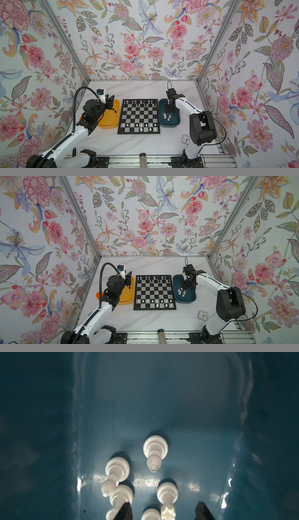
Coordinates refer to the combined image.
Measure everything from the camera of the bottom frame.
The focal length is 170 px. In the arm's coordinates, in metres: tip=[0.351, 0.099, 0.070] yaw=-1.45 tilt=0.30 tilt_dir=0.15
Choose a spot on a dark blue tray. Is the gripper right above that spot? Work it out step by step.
Dark blue tray: pixel (28, 401)
Spot straight below the gripper: (161, 465)
Offset right in the image ≈ -0.075 m
Offset up in the image ≈ 0.055 m
Image right, in the arm's axes = (cos(yaw), sin(yaw)) = (cos(-1.45), sin(-1.45)) = (0.121, -0.993)
Image up, in the arm's axes = (-sin(yaw), cos(yaw)) = (0.993, 0.121)
Move = offset right × image right + offset up × image up = -0.075 × (0.121, -0.993) + 0.055 × (0.993, 0.121) = (0.046, 0.081) m
New position = tip + move = (0.351, 0.099) + (0.046, 0.081) = (0.397, 0.180) m
Distance to move = √(0.046² + 0.081²) = 0.093 m
Lined up (within 0.02 m)? 0.093 ≥ 0.02, so no
